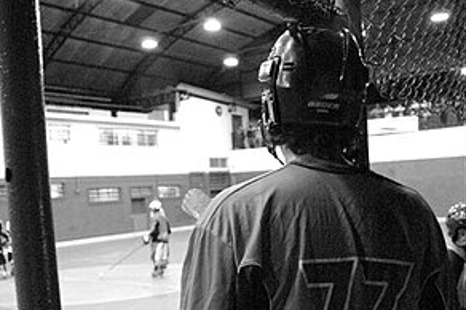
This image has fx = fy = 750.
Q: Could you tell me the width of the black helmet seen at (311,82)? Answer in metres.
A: 0.229 metres
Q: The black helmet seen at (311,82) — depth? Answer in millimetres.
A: 1462 millimetres
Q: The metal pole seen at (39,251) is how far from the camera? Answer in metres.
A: 1.368 metres
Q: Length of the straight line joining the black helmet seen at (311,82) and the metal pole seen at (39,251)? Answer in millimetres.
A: 618 millimetres
